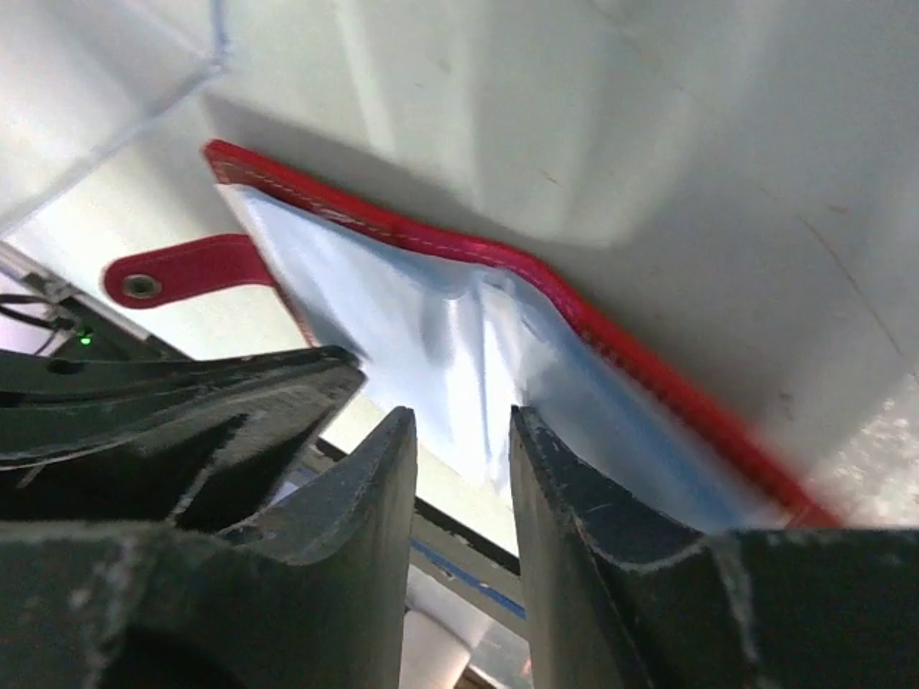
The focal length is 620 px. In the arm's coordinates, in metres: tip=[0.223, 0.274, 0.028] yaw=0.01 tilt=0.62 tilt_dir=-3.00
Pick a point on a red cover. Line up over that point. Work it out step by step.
Red cover: at (211, 264)
Spot straight below the gripper: (477, 399)
Error right in the image ≈ -0.094 m
Error up in the image ≈ -0.007 m (measured in the arm's xy plane; from this camera angle, the point appears above the landing spot)
Image right, in the arm's axes = (cos(yaw), sin(yaw)) = (cos(0.01), sin(0.01)) = (1.000, 0.010)
Image up, in the arm's axes = (-sin(yaw), cos(yaw)) = (-0.010, 1.000)
Move = error right * image right + error up * image up = -0.094 * (1.000, 0.010) + (-0.007) * (-0.010, 1.000) = (-0.094, -0.008) m
New position = tip + move = (0.223, 0.274) + (-0.094, -0.008) = (0.129, 0.266) m
Distance to move = sqrt((-0.094)^2 + (-0.008)^2) = 0.094 m
Lined up before the move (within 0.02 m)? 0.094 >= 0.02, so no
